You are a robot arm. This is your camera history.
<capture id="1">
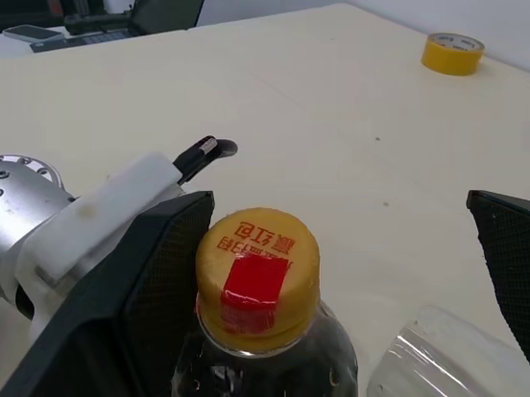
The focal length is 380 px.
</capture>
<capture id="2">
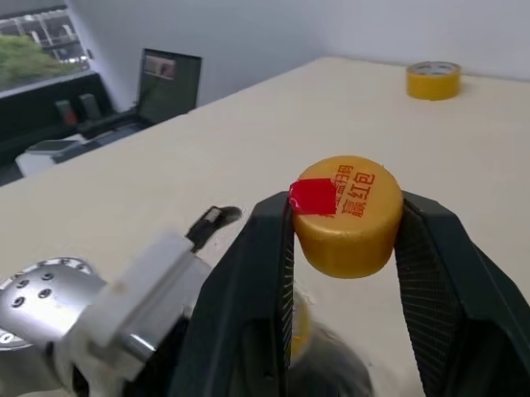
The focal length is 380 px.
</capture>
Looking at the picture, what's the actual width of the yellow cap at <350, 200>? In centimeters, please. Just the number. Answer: 2.5
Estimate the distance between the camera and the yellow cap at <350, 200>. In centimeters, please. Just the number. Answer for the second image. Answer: 9.1
